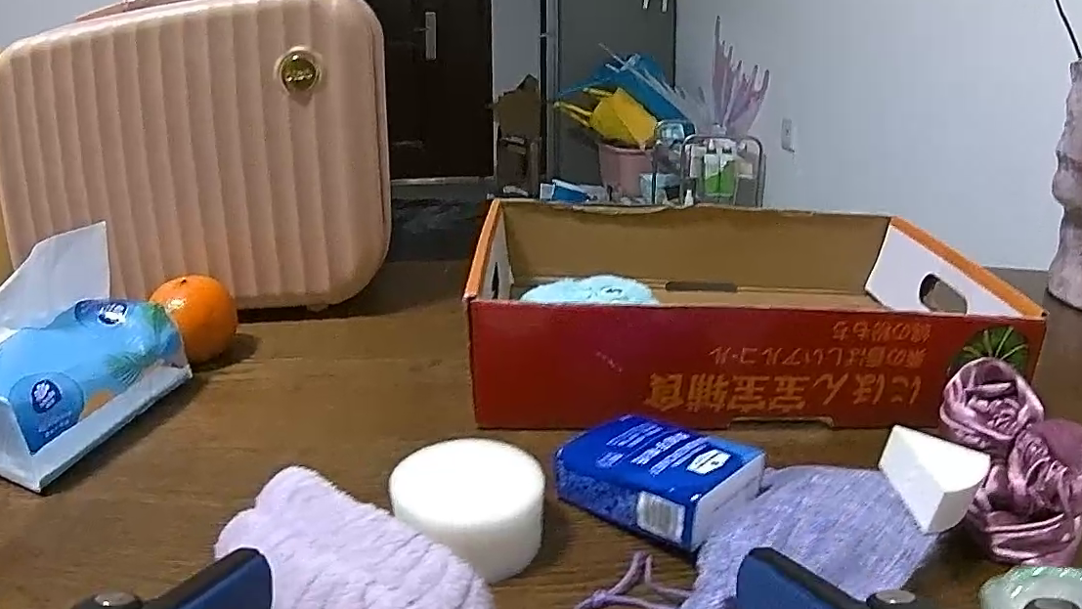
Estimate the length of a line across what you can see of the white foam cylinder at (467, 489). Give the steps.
Actual size: about 6.1 cm
Endpoints: (416, 453), (540, 541)
Size in pixels = sqrt((540 - 416)^2 + (541 - 453)^2) = 152 px
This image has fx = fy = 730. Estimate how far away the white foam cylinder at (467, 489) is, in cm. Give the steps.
Depth = focal length * actual size / size in pixels = 730 * 6.1 / 152 = 29.3 cm
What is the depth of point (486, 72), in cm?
445.1
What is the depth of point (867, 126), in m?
1.38
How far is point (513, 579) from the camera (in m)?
0.27
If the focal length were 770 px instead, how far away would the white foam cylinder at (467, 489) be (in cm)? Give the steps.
Depth = focal length * actual size / size in pixels = 770 * 6.1 / 152 = 30.9 cm
